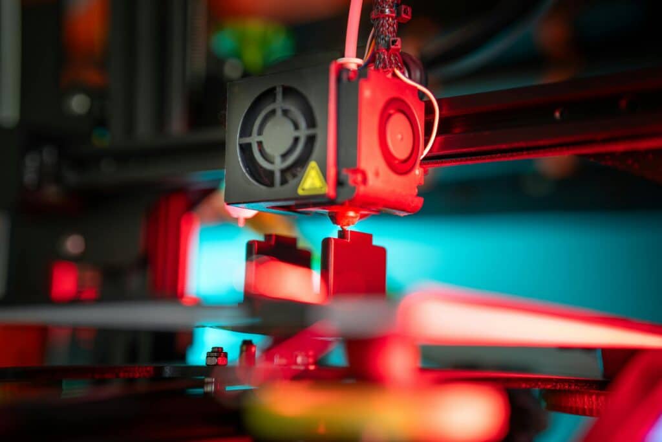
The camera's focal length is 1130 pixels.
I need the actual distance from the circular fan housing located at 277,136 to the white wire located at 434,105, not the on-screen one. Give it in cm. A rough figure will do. 6
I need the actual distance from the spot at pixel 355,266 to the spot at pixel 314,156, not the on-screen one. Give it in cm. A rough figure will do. 5
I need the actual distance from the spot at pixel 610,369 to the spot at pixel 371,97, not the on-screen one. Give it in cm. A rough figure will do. 14
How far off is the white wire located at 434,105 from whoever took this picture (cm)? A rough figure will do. 43
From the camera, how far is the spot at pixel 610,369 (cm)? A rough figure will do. 44
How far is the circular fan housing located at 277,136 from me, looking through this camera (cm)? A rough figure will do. 41
